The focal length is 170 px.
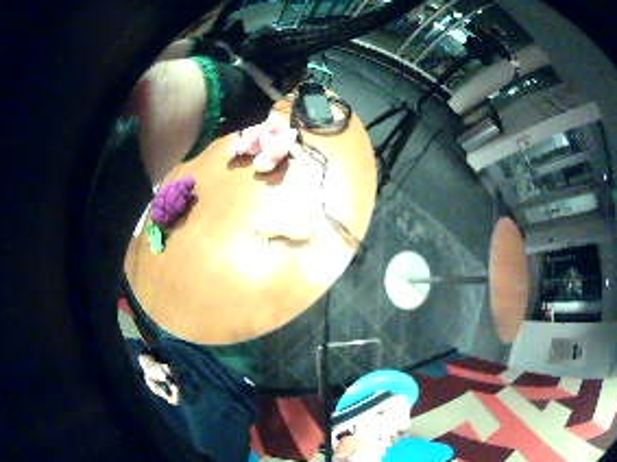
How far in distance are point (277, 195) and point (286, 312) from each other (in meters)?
0.240

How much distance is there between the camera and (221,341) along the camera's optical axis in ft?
0.911

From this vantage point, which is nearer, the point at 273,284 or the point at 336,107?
the point at 273,284

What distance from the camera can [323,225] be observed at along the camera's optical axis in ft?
1.159

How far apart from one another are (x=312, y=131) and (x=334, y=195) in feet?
0.623

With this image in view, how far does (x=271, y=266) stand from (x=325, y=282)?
0.112 m

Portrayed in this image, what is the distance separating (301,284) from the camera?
320mm

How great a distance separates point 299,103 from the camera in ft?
1.325

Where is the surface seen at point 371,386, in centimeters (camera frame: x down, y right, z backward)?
(73.0, 24.8, -52.2)

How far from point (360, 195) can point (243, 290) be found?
0.331 meters

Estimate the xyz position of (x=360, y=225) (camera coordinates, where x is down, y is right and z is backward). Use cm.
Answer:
(-1.3, 11.7, -36.1)

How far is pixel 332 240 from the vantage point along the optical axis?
0.348 m

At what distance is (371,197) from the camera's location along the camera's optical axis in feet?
1.258

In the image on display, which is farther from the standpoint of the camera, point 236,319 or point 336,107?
point 336,107

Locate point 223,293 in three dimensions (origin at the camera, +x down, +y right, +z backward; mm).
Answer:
(115, -170, -297)

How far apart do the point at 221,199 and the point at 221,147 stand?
148 millimetres

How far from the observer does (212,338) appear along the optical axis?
0.904ft

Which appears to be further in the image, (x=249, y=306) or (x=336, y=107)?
(x=336, y=107)

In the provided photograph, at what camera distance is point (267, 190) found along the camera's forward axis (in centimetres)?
35.6

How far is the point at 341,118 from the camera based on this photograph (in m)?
0.440

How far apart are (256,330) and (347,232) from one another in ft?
0.899
